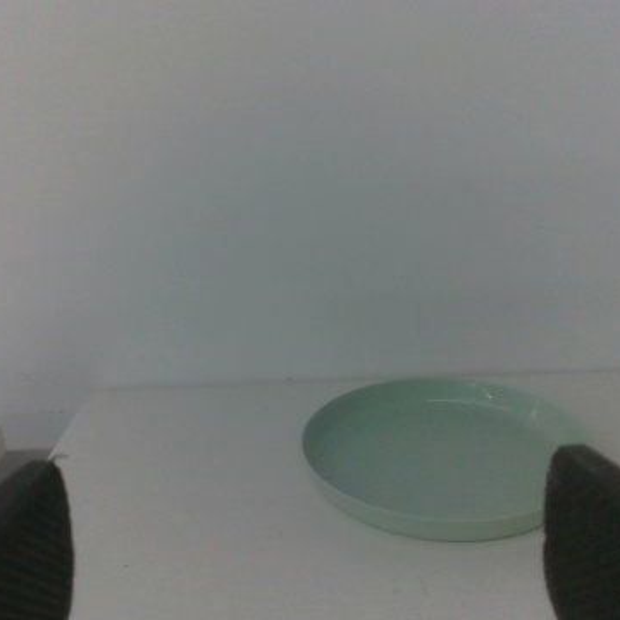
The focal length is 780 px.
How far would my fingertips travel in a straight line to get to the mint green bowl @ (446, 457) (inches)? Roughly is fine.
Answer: approx. 16 in
